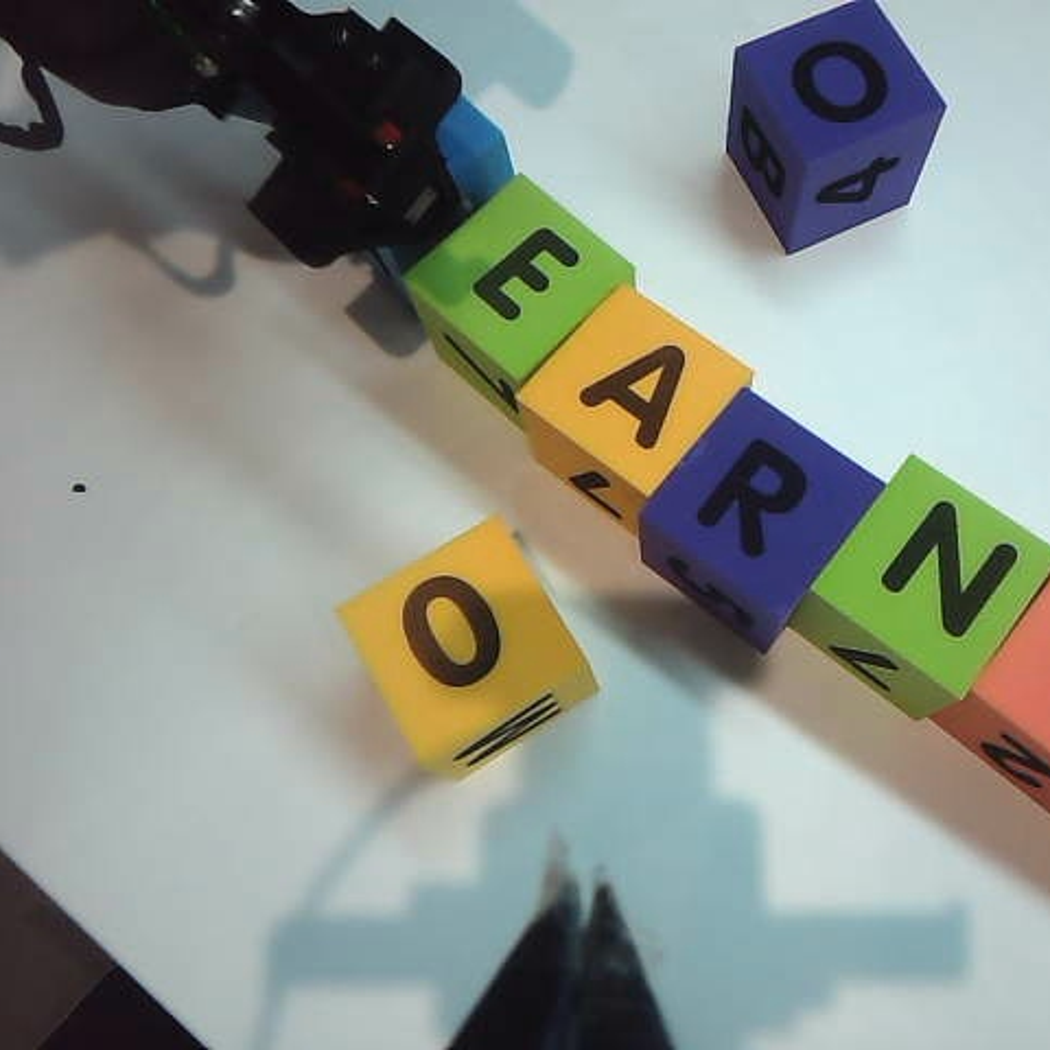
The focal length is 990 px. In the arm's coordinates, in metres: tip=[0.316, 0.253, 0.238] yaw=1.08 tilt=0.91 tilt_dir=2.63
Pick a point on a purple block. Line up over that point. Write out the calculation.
Purple block: pixel (747, 519)
Going straight down, the gripper lands at: (631, 903)
Gap right in the picture ≈ 0.027 m
Gap up in the picture ≈ 0.090 m
Picture right, in the arm's axes = (cos(yaw), sin(yaw)) = (cos(1.08), sin(1.08)) = (0.471, 0.882)
Picture up, in the arm's axes = (-sin(yaw), cos(yaw)) = (-0.882, 0.471)
Move = gap right * picture right + gap up * picture up = 0.027 * (0.471, 0.882) + 0.090 * (-0.882, 0.471) = (-0.067, 0.066) m
Target = tip + move = (0.316, 0.253) + (-0.067, 0.066) = (0.249, 0.319) m
Distance to move = sqrt((-0.067)^2 + 0.066^2) = 0.094 m
Lined up before the move (within 0.02 m)? 0.094 >= 0.02, so no
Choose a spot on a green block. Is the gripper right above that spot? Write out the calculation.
Green block: pixel (917, 600)
Going straight down, the gripper lands at: (631, 903)
Gap right in the picture ≈ 0.068 m
Gap up in the picture ≈ 0.069 m
Picture right, in the arm's axes = (cos(yaw), sin(yaw)) = (cos(1.08), sin(1.08)) = (0.471, 0.882)
Picture up, in the arm's axes = (-sin(yaw), cos(yaw)) = (-0.882, 0.471)
Move = gap right * picture right + gap up * picture up = 0.068 * (0.471, 0.882) + 0.069 * (-0.882, 0.471) = (-0.029, 0.092) m
Target = tip + move = (0.316, 0.253) + (-0.029, 0.092) = (0.287, 0.345) m
Distance to move = sqrt((-0.029)^2 + 0.092^2) = 0.096 m
Lined up (within 0.02 m)? 0.096 >= 0.02, so no
